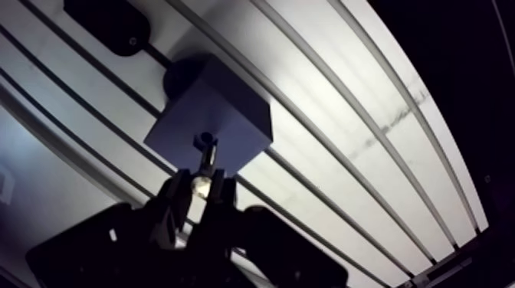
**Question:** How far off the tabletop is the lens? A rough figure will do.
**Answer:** The camera is at 10 inches.

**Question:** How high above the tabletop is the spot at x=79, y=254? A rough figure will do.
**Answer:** It's 8 inches up.

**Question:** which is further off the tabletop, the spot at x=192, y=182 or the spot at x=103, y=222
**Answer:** The spot at x=103, y=222 is higher.

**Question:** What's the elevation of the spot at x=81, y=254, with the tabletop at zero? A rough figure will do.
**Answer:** It's 8 inches up.

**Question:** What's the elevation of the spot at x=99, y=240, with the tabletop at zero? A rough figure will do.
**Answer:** It's 8 inches up.

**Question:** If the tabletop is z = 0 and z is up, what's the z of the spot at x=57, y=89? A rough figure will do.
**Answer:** It's 0 inches up.

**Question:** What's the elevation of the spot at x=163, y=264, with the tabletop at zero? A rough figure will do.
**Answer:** Its height is 8 inches.

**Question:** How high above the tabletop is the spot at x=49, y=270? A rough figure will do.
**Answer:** Its height is 9 inches.

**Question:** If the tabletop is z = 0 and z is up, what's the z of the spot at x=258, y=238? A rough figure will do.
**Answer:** It's 7 inches up.

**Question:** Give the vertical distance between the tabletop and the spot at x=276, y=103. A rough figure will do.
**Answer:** It's 0 inches up.

